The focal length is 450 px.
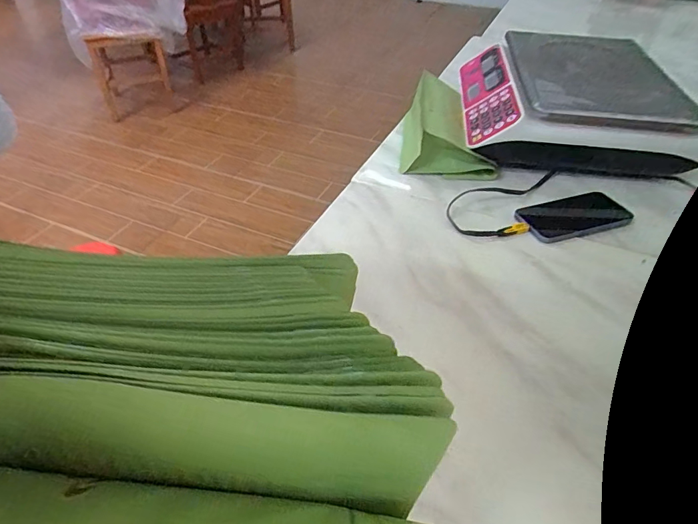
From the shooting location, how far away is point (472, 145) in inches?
26.89

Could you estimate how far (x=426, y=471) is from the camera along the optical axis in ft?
0.566

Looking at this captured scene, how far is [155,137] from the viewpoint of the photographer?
7.432ft

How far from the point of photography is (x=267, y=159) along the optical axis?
7.277ft

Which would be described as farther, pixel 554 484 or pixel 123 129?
pixel 123 129

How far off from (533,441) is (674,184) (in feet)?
1.631

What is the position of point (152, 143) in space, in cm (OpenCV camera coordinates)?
(-96.5, -58.0, 222.6)

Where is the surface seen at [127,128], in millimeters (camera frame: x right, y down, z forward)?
(-1136, -683, 2320)

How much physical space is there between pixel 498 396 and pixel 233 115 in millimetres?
2336

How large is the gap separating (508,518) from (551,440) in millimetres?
82

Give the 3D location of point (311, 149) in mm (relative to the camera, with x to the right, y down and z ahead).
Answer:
(-185, -554, 2233)

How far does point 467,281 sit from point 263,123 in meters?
2.081

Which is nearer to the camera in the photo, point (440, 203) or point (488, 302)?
point (488, 302)

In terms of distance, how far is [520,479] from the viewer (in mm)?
364

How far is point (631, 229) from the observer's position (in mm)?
607

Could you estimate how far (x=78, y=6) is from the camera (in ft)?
6.384

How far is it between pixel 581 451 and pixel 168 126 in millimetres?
2443

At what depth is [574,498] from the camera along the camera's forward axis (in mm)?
354

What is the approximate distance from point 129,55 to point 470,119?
2343 millimetres

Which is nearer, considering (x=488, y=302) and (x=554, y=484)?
(x=554, y=484)

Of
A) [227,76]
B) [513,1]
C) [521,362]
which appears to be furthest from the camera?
[227,76]

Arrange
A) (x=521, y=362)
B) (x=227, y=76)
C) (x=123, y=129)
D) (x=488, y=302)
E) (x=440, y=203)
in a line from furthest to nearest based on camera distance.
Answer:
(x=227, y=76)
(x=123, y=129)
(x=440, y=203)
(x=488, y=302)
(x=521, y=362)

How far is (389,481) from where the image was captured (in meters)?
0.183
